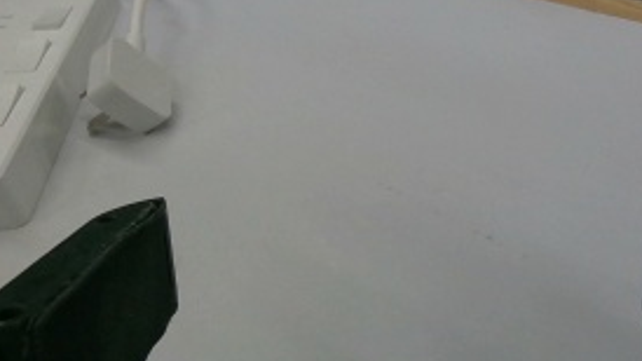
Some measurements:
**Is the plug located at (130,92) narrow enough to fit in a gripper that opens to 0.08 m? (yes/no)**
Yes

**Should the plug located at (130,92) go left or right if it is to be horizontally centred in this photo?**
Right

